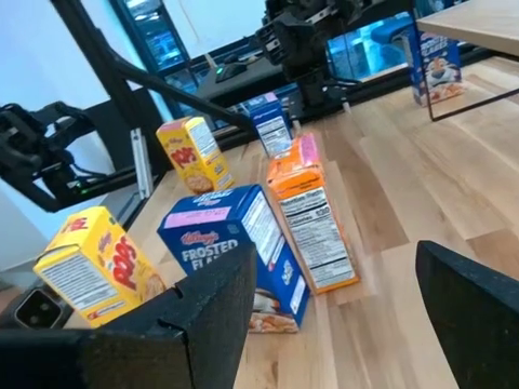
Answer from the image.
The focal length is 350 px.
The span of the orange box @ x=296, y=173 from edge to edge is 3.5 cm.
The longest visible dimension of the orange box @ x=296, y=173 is 12.8 cm.
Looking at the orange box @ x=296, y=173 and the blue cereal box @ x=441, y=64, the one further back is the blue cereal box.
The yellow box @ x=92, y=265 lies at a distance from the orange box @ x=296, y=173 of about 18.4 cm.
